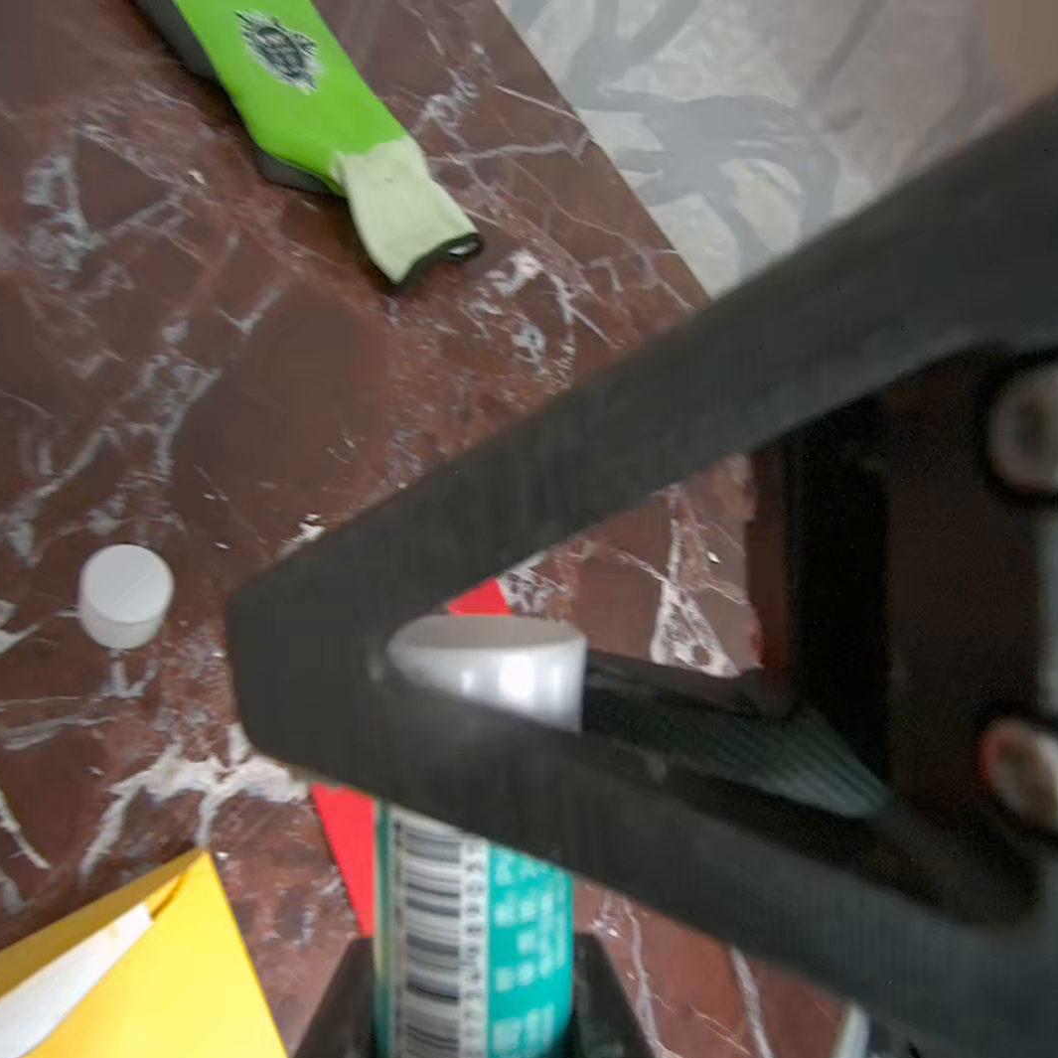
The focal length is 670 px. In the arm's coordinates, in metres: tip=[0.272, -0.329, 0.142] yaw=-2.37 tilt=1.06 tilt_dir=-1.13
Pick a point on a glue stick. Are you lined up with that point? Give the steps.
Glue stick: at (471, 931)
Where the gripper would land if lowered vertically: (476, 971)
Error right in the image ≈ -0.020 m
Error up in the image ≈ 0.003 m
Image right, in the arm's axes = (cos(yaw), sin(yaw)) = (cos(-2.37), sin(-2.37)) = (-0.717, -0.697)
Image up, in the arm's axes = (-sin(yaw), cos(yaw)) = (0.697, -0.717)
Move = error right · image right + error up · image up = -0.020 · (-0.717, -0.697) + 0.003 · (0.697, -0.717) = (0.016, 0.012) m
Goal = tip + move = (0.272, -0.329) + (0.016, 0.012) = (0.288, -0.317) m
Distance to move = √(0.016² + 0.012²) = 0.02000 m
Lined up (within 0.02 m)? 0.02000 ≥ 0.02, so no
